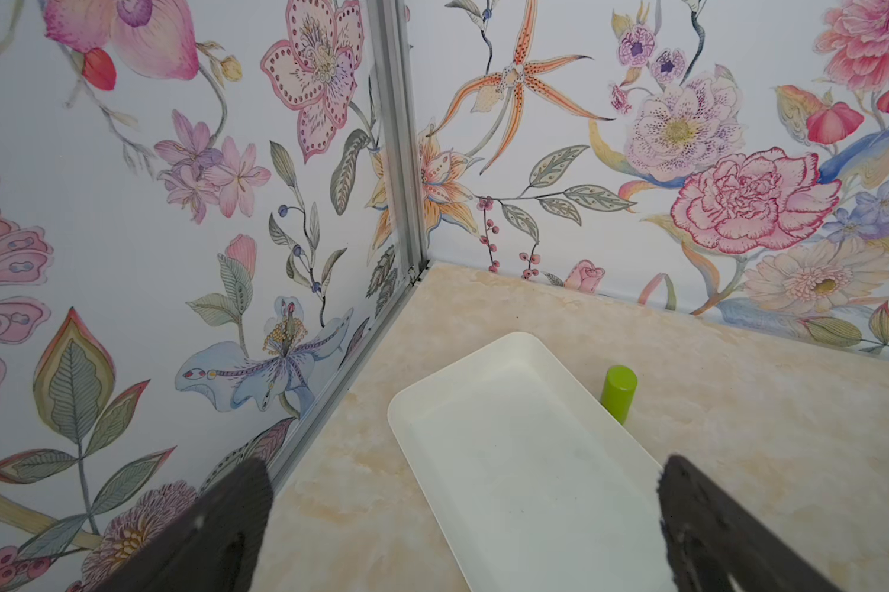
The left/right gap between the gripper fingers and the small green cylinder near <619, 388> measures 151 mm right.
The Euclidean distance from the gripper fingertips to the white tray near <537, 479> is 329 mm.
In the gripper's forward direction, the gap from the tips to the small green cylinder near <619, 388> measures 232 mm.
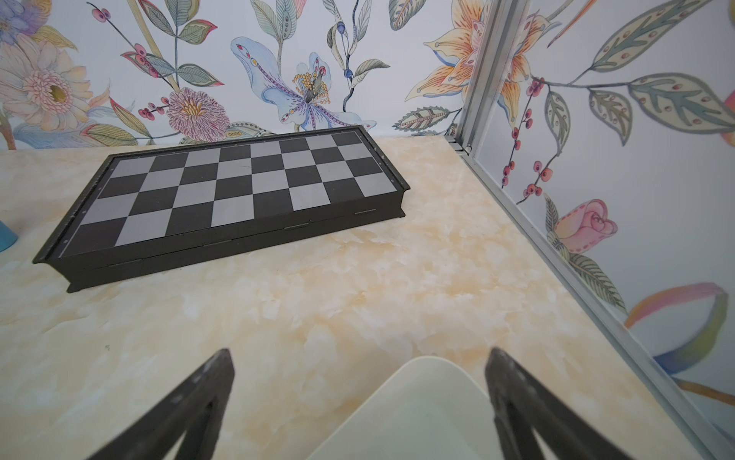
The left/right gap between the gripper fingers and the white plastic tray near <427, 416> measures 42 mm right.
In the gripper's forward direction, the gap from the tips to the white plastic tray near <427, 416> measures 32 mm.
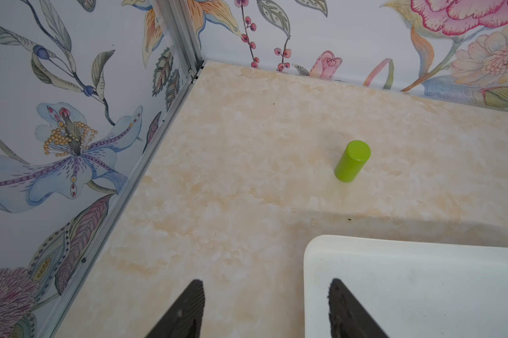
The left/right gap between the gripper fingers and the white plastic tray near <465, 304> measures 222 mm right.
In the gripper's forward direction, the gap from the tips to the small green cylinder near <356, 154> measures 177 mm.
